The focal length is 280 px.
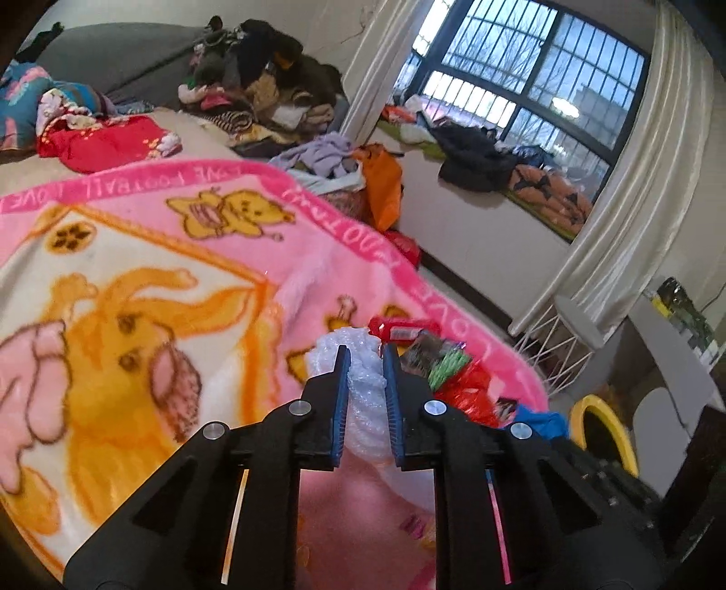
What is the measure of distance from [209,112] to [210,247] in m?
1.32

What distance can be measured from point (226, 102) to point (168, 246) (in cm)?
131.3

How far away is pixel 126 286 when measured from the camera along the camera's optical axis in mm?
219

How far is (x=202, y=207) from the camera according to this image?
1.327 feet

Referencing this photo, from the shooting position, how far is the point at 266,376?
0.677ft

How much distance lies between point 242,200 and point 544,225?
141.6 cm

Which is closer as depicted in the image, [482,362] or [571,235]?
[482,362]

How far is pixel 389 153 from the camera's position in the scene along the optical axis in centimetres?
138.4

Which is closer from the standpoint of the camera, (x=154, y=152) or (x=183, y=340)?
(x=183, y=340)

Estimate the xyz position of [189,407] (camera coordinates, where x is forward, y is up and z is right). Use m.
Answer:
(0.165, -0.087, -0.128)

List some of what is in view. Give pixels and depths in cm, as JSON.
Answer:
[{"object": "red bag", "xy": [468, 390], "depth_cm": 24.9}]

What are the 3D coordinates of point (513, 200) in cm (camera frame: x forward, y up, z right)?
(129.3, 47.6, 81.0)

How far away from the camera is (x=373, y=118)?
159.3 centimetres

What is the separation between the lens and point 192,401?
0.17 metres

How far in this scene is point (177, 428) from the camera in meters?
0.15

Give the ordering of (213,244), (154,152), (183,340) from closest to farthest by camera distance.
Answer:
(183,340)
(213,244)
(154,152)

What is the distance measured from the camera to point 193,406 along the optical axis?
0.17 m

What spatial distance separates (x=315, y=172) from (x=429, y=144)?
2.385 ft
